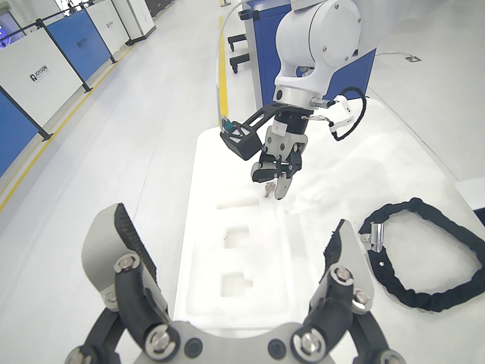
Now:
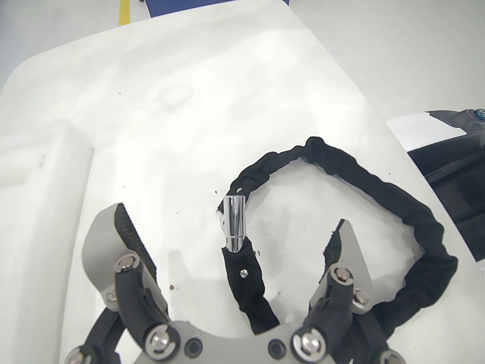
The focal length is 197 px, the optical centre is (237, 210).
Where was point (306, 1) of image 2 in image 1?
[376, 69]
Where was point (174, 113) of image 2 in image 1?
[320, 175]
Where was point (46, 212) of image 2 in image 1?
[270, 221]
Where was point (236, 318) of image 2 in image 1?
[376, 287]
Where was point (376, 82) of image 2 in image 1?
[448, 142]
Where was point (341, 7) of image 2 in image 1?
[410, 73]
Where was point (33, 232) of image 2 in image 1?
[267, 230]
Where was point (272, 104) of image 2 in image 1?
[382, 175]
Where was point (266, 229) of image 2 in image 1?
[388, 245]
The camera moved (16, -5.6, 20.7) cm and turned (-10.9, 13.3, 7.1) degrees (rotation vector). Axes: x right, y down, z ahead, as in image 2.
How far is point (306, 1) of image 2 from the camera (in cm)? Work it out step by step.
Same point in image 1: (376, 69)
Lens distortion: too large to triangulate
Depth by eye: about 163.3 cm
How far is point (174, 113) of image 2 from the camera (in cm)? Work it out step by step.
Same point in image 1: (320, 175)
Lens distortion: small
Corrected for the turn = (320, 175) rotated by (10.9, -13.3, -7.1) degrees = (266, 131)
Disparity in x = 266 - 174 = 92 px
Pixels from centre = 266 - 237 = 29 px
Depth = (focal length * move right - pixels from centre * move ahead) / disparity = (197 * 16 - 29 * 20.7) / 92 = (3152 - 600.3) / 92 = 2551.7 / 92 = 27.7 cm
